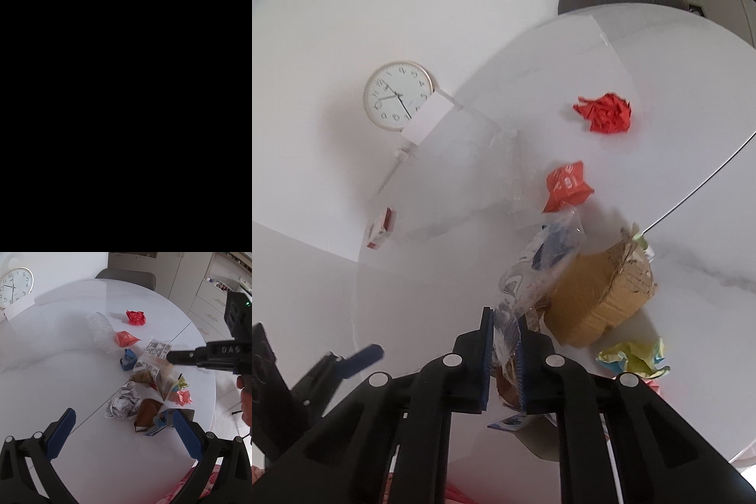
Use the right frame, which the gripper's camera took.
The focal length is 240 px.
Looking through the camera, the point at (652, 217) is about 179mm away.
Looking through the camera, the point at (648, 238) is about 177mm away.
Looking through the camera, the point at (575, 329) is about 161mm away.
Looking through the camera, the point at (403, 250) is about 498mm away.
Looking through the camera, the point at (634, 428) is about 45mm away.
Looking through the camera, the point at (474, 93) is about 576mm away.
